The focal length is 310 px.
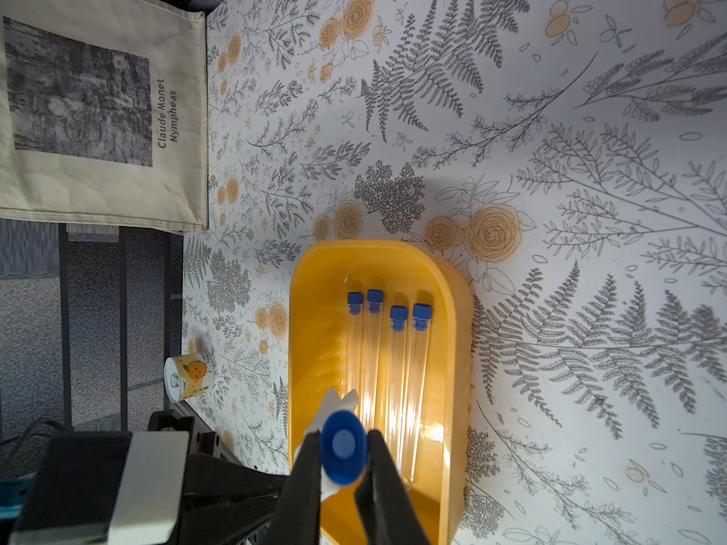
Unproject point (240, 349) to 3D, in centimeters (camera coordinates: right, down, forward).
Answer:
(-20.1, 11.6, 47.9)

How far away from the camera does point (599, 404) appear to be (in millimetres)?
204

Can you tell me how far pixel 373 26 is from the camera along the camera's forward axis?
0.995ft

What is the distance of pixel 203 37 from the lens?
1.716 ft

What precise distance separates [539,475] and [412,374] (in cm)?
10.6

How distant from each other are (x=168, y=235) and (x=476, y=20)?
683 millimetres

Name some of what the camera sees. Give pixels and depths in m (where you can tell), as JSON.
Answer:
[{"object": "tray", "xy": [461, 330]}, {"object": "small yellow-printed can", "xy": [187, 372], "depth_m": 0.507}, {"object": "cloth", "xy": [340, 402]}, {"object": "raised tube", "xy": [342, 446], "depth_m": 0.082}]

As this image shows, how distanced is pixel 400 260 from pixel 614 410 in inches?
6.71

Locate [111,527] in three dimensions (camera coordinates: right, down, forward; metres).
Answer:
(-0.082, 0.077, 0.091)

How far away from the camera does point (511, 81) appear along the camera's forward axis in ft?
0.755

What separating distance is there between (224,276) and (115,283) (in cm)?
29.0

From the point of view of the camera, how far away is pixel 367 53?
30.8cm

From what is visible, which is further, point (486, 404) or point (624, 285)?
point (486, 404)

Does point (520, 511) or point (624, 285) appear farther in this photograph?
point (520, 511)

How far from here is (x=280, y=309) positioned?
0.411m

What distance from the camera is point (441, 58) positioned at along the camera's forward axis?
26.1 centimetres

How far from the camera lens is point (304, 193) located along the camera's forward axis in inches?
14.68

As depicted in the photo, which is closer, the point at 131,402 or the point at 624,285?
the point at 624,285
